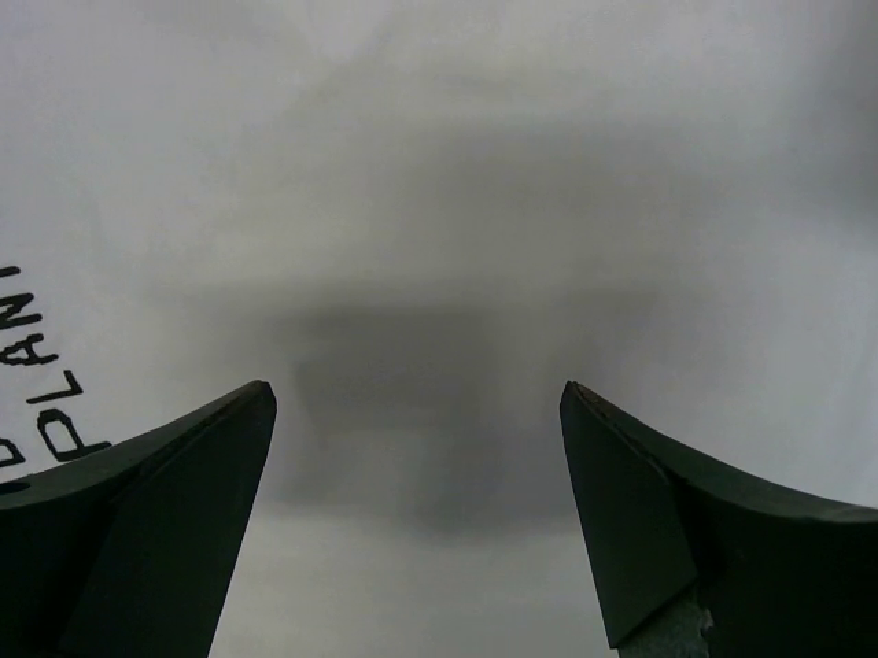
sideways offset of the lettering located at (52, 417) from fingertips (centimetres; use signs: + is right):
-12.1
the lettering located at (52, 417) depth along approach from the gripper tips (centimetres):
0.8
